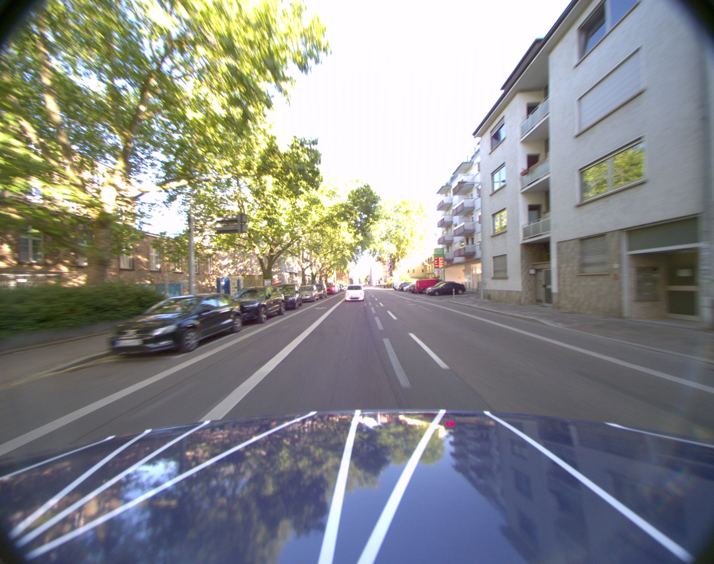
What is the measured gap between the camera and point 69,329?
23.4 feet

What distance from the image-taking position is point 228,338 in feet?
28.3

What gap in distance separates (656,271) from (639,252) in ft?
3.68

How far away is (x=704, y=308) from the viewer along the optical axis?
21.3 ft

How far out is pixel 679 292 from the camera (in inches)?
323

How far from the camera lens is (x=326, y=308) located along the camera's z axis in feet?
54.8

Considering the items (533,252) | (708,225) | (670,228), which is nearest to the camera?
(708,225)

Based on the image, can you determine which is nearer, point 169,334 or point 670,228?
point 169,334

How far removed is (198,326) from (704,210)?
13.5m

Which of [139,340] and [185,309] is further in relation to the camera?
[185,309]

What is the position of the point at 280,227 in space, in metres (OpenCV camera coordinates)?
(-5.79, -4.29, 18.71)

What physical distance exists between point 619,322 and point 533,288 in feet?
17.8

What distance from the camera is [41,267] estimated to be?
18.6m

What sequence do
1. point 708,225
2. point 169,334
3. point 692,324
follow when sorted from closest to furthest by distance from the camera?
point 169,334 → point 708,225 → point 692,324

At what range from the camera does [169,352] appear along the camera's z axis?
18.7 feet

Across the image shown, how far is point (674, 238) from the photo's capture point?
7.33m

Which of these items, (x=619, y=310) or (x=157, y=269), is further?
(x=157, y=269)

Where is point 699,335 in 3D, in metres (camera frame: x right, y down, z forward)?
(9.07, 1.36, 6.66)

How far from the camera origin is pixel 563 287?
11241 mm

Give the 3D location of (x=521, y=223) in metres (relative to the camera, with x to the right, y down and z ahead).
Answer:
(9.14, -3.42, 14.05)

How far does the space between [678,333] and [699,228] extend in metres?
2.90

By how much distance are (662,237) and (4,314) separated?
58.7 feet

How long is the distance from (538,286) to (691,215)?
24.4 ft
